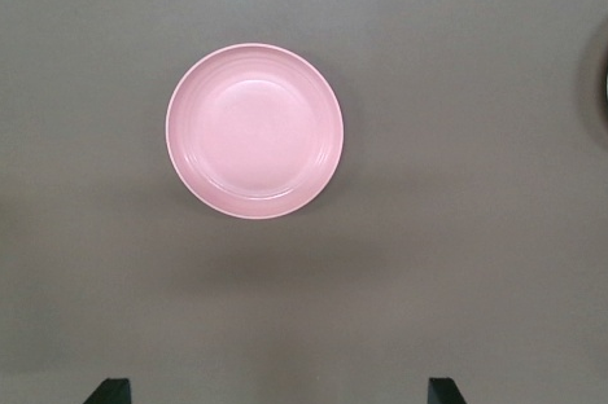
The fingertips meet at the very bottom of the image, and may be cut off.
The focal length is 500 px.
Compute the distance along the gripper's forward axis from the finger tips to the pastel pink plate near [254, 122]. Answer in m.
0.43 meters
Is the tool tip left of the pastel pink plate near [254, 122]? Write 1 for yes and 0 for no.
0
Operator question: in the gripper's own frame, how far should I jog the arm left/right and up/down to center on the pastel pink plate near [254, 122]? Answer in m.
0.06 meters to the left and 0.11 meters up
